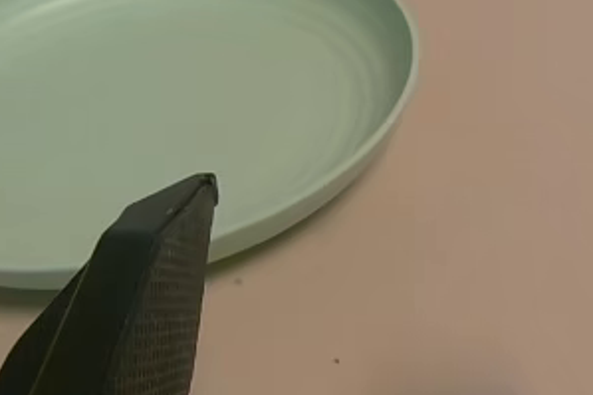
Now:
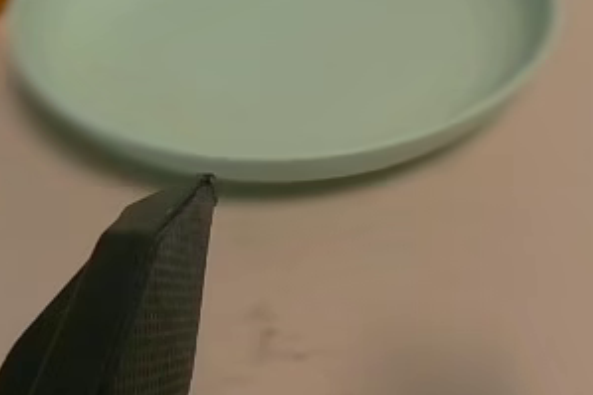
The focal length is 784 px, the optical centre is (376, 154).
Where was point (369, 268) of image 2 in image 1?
[256, 358]
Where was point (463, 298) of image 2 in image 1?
[362, 373]
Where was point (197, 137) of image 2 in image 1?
[49, 243]
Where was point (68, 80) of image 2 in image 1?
out of view
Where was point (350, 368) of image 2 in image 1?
out of view
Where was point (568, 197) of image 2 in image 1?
[459, 239]
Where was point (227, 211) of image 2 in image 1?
hidden
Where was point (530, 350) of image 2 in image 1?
out of view
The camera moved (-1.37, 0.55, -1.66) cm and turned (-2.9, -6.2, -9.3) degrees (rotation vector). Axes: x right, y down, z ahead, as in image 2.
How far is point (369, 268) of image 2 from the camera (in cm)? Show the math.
Same point in image 1: (256, 358)
Lens distortion: small
With the camera's turn undone = (256, 358) rotated by (2.9, 6.2, 9.3) degrees = (315, 299)
Disparity in x = 315 - 369 = -54 px
Pixels from centre = 315 - 376 = -61 px
Depth = (focal length * move right - pixels from centre * move ahead) / disparity = (784 * (-1.37) - (-61) * (-1.66)) / (-54) = (-1074.08 - 101.26) / (-54) = -1175.34 / (-54) = 21.8 cm
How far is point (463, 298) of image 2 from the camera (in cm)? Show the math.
Same point in image 1: (362, 373)
Lens distortion: small
With the camera's turn undone = (362, 373) rotated by (2.9, 6.2, 9.3) degrees = (415, 333)
Disparity in x = 415 - 463 = -48 px
Pixels from centre = 415 - 376 = 39 px
Depth = (focal length * move right - pixels from centre * move ahead) / disparity = (784 * (-1.37) - 39 * (-1.66)) / (-48) = (-1074.08 - (-64.74)) / (-48) = -1009.34 / (-48) = 21.0 cm
